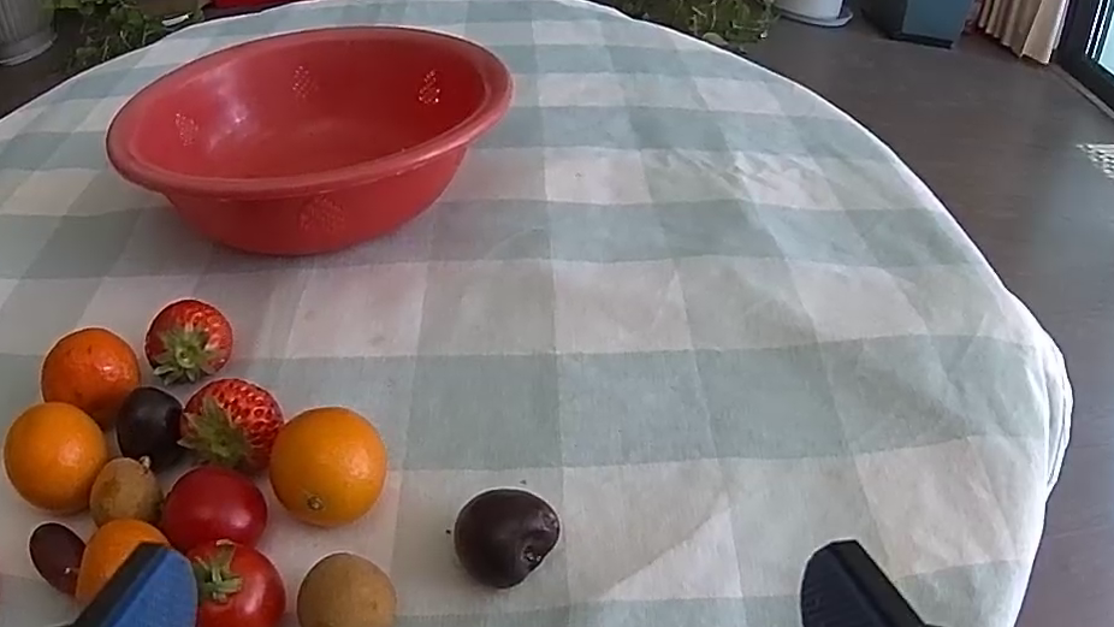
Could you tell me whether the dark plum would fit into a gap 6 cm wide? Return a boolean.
true

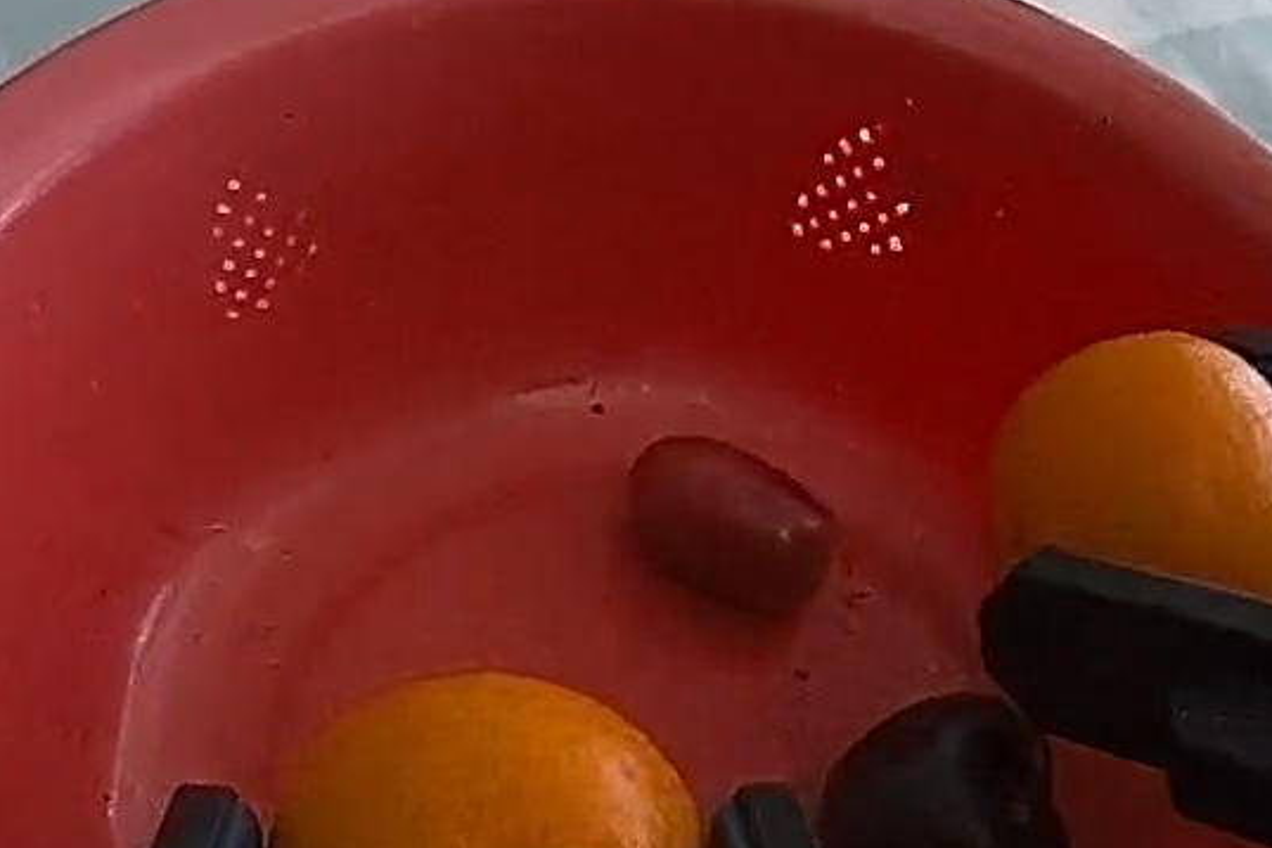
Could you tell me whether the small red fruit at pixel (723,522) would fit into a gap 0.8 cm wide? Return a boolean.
false

